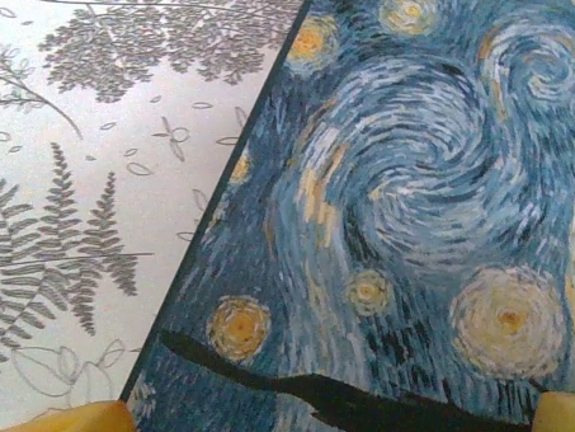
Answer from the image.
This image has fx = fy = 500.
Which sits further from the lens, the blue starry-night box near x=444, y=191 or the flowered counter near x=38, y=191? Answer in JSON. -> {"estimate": "flowered counter"}
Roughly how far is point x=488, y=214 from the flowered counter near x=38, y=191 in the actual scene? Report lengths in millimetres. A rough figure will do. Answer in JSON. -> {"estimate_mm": 169}
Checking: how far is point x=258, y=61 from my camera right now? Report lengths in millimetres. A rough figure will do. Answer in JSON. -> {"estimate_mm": 209}
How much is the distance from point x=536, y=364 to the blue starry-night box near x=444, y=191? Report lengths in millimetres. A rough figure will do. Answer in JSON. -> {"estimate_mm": 39}
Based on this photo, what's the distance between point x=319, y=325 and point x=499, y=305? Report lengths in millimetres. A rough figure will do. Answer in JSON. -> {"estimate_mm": 37}
